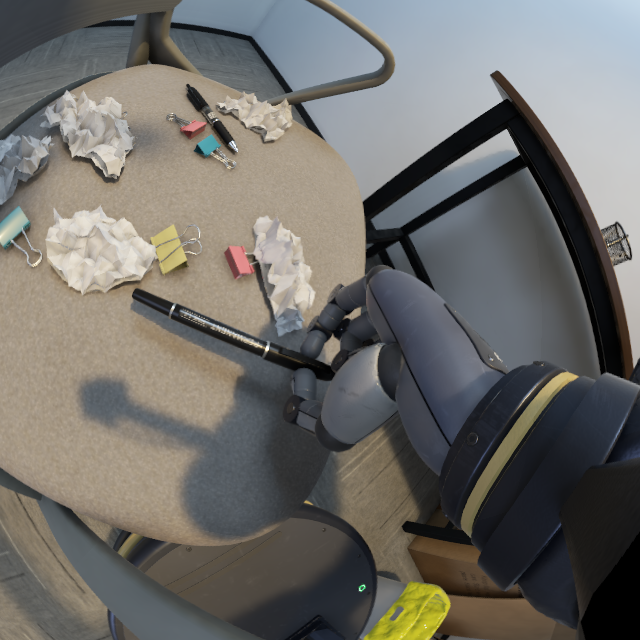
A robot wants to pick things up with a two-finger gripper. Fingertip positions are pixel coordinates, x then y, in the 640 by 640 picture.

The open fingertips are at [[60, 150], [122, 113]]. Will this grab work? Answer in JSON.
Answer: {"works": true}

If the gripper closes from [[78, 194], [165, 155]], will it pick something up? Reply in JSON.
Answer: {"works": false, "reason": "off_balance"}

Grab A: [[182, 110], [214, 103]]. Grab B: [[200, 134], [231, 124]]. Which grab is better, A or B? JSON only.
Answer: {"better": "A", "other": "blocked"}

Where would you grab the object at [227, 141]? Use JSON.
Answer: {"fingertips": [[197, 117], [218, 115]]}

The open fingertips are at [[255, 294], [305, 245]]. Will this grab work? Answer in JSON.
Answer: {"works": true}

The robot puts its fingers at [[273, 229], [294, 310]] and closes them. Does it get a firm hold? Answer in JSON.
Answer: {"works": false, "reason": "slips"}

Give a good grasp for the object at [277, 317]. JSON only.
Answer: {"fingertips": [[237, 286], [307, 252]]}

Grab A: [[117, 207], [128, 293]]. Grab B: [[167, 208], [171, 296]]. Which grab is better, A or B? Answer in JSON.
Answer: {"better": "A", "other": "off_balance"}

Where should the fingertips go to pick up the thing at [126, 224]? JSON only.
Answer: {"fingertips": [[103, 298], [111, 205]]}

